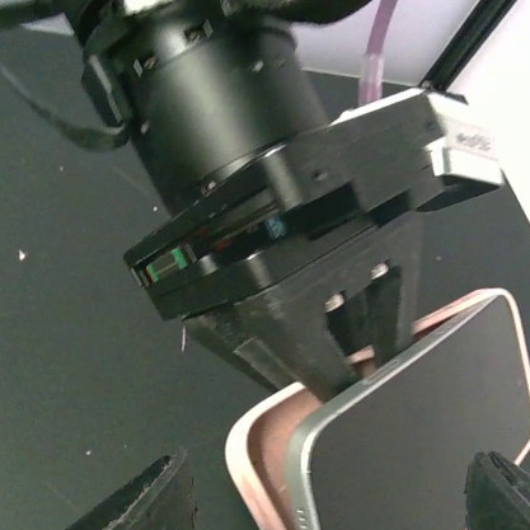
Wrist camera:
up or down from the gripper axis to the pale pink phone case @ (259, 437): down
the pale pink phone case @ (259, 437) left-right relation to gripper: left
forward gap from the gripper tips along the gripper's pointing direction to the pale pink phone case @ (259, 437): 1.6 inches
